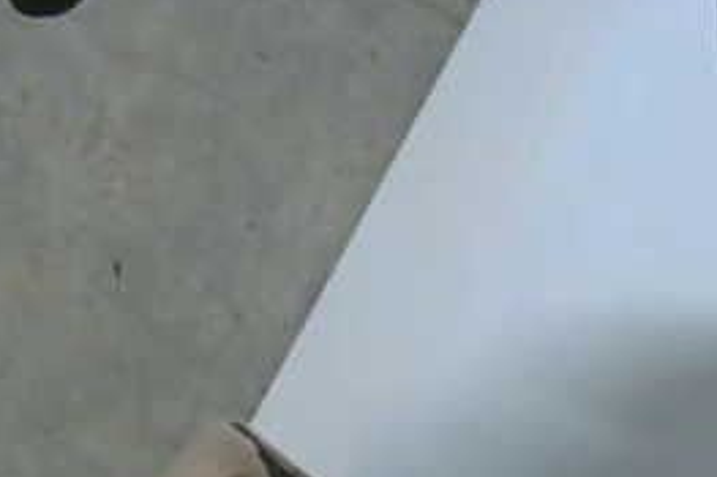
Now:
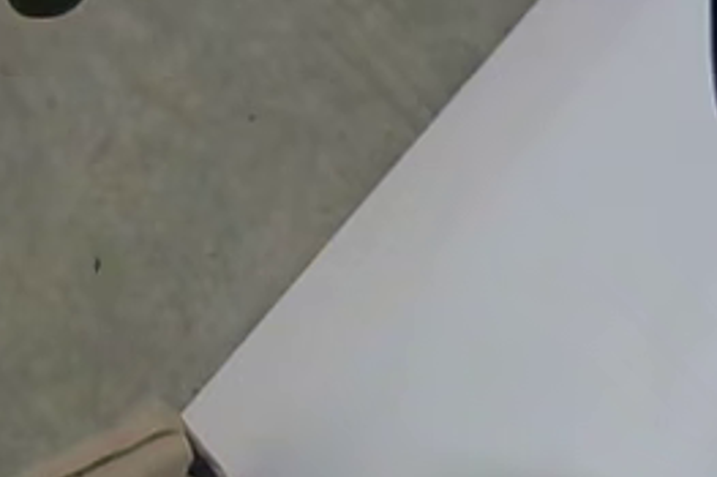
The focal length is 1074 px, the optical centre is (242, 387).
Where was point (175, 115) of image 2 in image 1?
[171, 74]
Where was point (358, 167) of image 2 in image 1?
[398, 88]
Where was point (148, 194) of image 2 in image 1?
[159, 174]
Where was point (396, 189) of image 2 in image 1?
[451, 101]
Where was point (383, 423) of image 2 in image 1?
[523, 391]
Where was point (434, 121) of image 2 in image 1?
[477, 12]
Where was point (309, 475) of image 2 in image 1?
out of view
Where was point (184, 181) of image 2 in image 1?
[197, 149]
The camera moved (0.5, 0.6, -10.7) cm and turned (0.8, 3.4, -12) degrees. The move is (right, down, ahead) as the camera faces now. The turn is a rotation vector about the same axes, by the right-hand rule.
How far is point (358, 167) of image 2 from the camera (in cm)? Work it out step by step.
Same point in image 1: (398, 88)
Lens distortion: small
Corrected for the turn = (398, 88) rotated by (-0.8, -3.4, 12) degrees = (390, 138)
Shift in x = 390 - 358 = 32 px
Pixels from centre = 390 - 242 = 148 px
Depth = (focal length * move right - pixels from centre * move ahead) / shift = (1074 * 0.5 - 148 * (-10.7)) / 32 = (537 - (-1583.6)) / 32 = 2120.6 / 32 = 66.3 cm
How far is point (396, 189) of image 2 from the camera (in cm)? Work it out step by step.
Same point in image 1: (451, 101)
Lens distortion: small
Corrected for the turn = (451, 101) rotated by (-0.8, -3.4, 12) degrees = (438, 162)
Shift in x = 438 - 396 = 42 px
Pixels from centre = 438 - 242 = 196 px
Depth = (focal length * move right - pixels from centre * move ahead) / shift = (1074 * 0.5 - 196 * (-10.7)) / 42 = (537 - (-2097.2)) / 42 = 2634.2 / 42 = 62.7 cm
